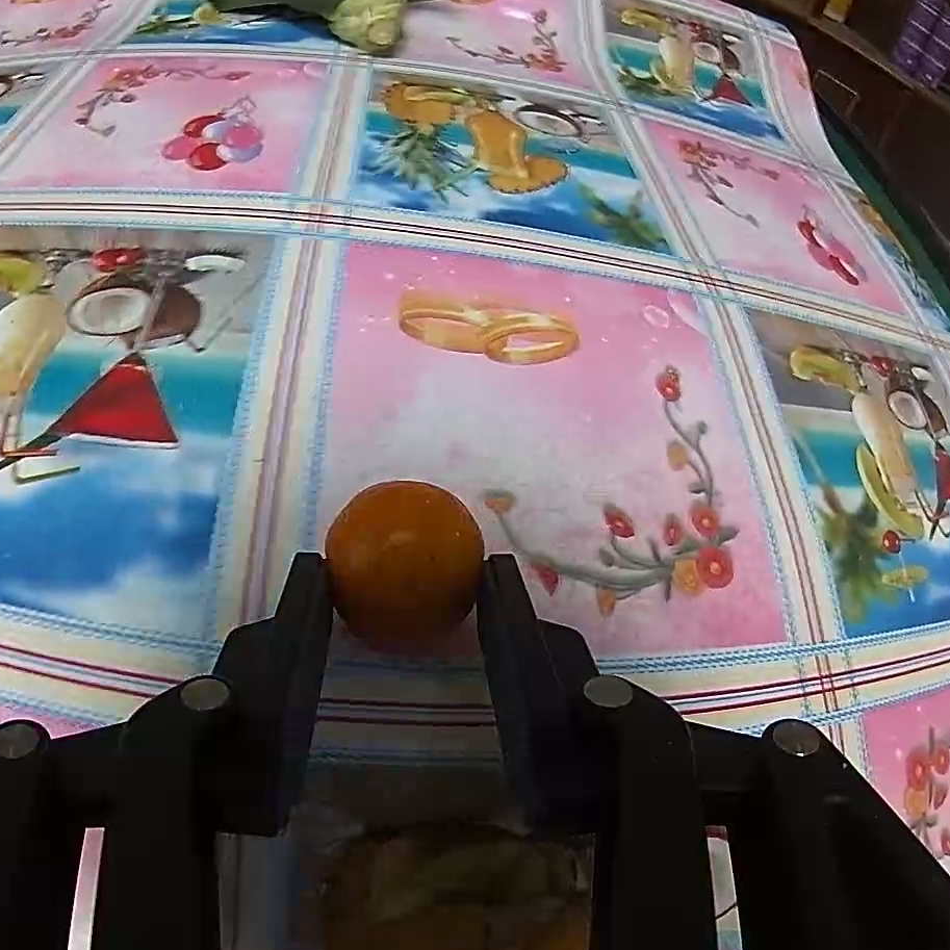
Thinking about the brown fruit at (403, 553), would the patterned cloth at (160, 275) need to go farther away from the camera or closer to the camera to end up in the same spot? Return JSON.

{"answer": "closer"}

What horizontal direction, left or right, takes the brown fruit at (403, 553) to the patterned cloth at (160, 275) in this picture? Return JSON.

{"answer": "left"}

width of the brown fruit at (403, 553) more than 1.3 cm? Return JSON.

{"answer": true}

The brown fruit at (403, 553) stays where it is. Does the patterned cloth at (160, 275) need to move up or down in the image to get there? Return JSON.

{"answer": "down"}

